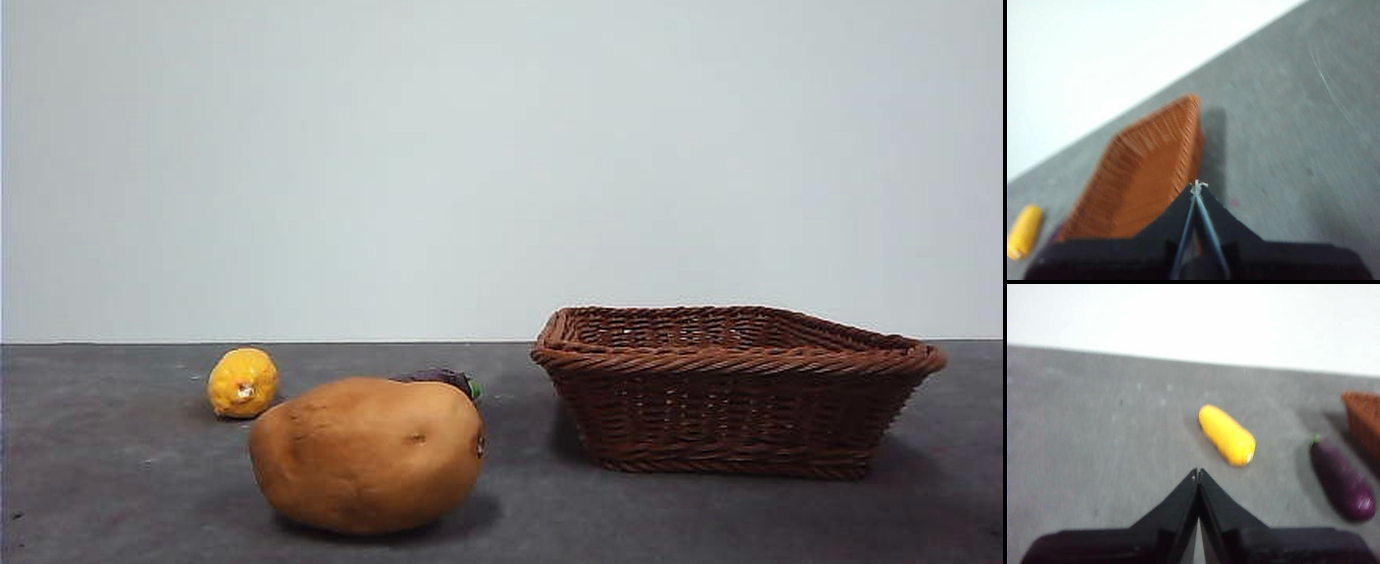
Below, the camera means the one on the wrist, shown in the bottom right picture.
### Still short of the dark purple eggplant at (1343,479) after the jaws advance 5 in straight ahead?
yes

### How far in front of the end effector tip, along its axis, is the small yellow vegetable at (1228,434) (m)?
~0.231 m

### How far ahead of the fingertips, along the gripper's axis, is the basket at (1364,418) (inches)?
~11.8 in

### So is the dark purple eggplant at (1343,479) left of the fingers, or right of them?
right

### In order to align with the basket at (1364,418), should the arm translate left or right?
right

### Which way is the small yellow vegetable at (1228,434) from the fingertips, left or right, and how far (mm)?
right 43 mm

